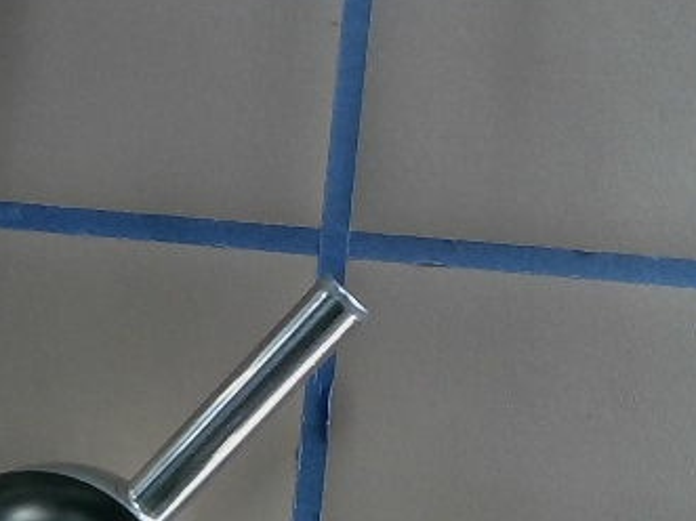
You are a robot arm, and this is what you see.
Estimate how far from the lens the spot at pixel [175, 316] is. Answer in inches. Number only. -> 13.8
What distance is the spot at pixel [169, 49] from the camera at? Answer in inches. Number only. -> 14.3
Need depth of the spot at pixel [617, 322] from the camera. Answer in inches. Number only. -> 14.1
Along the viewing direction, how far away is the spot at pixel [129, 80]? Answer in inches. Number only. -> 14.2
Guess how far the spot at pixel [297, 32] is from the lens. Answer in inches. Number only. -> 14.4
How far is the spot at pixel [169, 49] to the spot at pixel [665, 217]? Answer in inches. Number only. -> 7.4
